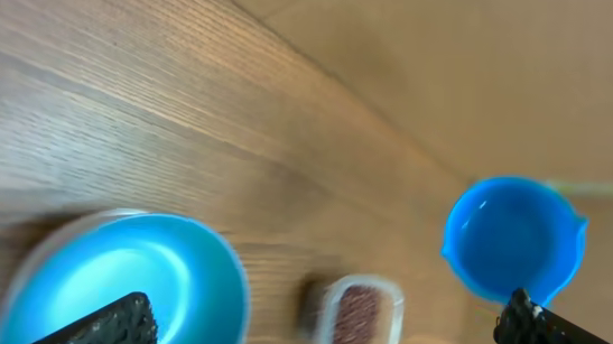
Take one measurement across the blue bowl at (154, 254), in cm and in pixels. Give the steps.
True size ≈ 16.0 cm
Opposite edges: (27, 277), (248, 314)
Size in pixels = √((248 - 27)² + (314 - 277)²) = 224 px
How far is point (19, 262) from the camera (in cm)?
28.6
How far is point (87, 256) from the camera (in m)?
0.286
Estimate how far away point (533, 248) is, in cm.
27.3
